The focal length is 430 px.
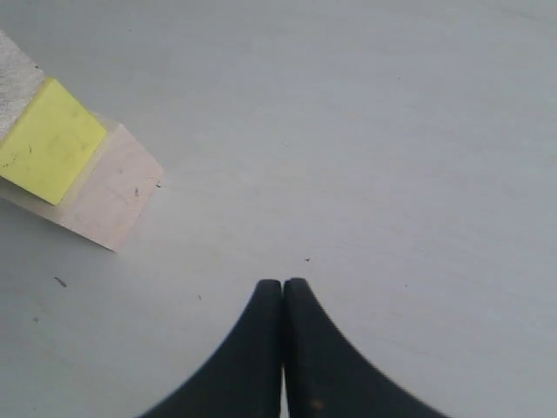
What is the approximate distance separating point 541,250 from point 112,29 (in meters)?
0.430

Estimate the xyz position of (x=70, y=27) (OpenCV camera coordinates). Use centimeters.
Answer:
(-21.3, -17.0, 44.8)

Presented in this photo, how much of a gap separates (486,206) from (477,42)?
152 millimetres

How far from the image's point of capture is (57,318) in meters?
0.335

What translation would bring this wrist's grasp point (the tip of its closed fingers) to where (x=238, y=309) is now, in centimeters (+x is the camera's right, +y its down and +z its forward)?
(-3.0, 5.4, 19.8)

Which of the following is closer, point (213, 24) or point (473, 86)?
point (473, 86)

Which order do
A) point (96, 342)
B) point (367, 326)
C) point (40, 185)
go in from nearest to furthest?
point (40, 185) < point (367, 326) < point (96, 342)

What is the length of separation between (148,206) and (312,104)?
16.5cm

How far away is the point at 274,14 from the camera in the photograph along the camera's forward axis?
1.371ft

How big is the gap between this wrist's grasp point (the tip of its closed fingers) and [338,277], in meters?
0.203

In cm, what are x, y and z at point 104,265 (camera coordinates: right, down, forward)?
(-13.9, 5.9, 34.6)

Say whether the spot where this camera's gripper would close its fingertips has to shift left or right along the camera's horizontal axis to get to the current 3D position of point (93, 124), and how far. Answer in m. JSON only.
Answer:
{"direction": "left", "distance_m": 0.122}

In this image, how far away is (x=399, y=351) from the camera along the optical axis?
11.51 inches

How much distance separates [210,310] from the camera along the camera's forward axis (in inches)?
12.62

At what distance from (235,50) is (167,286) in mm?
224

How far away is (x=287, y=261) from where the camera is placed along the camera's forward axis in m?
0.326

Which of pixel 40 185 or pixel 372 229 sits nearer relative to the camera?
pixel 40 185

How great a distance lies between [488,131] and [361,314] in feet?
0.578

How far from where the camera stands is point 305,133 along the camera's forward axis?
364 millimetres

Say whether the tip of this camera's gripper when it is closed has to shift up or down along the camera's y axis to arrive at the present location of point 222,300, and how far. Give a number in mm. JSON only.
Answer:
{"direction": "down", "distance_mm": 48}

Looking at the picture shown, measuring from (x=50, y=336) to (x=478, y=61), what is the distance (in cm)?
41.0

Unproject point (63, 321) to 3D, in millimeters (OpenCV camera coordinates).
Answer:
(-165, 100, 334)

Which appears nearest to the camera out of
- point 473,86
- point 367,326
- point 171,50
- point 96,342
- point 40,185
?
point 40,185

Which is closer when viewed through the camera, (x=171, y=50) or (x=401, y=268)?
(x=401, y=268)

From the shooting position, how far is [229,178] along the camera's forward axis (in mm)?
359

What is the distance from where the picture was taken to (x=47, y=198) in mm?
270

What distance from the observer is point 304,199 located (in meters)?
0.342
